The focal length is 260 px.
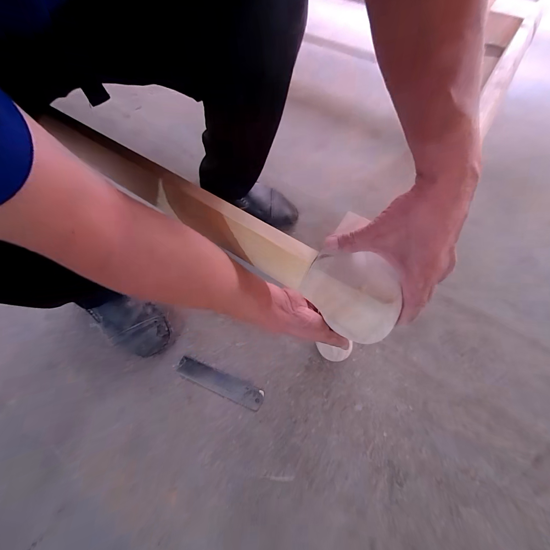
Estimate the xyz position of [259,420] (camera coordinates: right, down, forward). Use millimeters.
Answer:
(-29, 274, 482)

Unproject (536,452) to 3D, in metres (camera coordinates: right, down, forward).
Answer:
(0.475, 0.322, 0.464)

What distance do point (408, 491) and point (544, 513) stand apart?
225 millimetres

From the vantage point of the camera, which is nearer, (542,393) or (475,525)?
(475,525)

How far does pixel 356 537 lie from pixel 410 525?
0.300ft

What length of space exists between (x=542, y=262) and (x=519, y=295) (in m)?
0.120

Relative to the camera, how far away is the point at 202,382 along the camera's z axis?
509mm

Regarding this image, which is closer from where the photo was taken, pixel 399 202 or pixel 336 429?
pixel 399 202

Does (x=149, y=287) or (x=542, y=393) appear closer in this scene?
(x=149, y=287)

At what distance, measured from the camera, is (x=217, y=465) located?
46.2 centimetres

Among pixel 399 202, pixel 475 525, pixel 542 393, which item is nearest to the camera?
pixel 399 202

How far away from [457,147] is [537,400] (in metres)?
0.578

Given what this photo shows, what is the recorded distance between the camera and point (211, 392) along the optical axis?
0.502m

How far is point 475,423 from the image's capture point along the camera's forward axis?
0.479m

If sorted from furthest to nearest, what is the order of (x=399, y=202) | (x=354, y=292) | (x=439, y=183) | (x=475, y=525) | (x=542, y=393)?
(x=542, y=393) > (x=475, y=525) > (x=354, y=292) > (x=399, y=202) > (x=439, y=183)

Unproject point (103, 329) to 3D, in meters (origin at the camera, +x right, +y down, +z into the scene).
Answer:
(-0.345, 0.110, 0.515)

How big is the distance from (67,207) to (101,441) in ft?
1.567

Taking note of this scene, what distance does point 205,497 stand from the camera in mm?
449

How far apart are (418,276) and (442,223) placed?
0.054 metres

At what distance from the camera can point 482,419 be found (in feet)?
1.578

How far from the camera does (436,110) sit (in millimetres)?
222

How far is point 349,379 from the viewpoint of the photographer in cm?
50.8

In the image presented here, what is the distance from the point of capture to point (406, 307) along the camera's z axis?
0.928ft
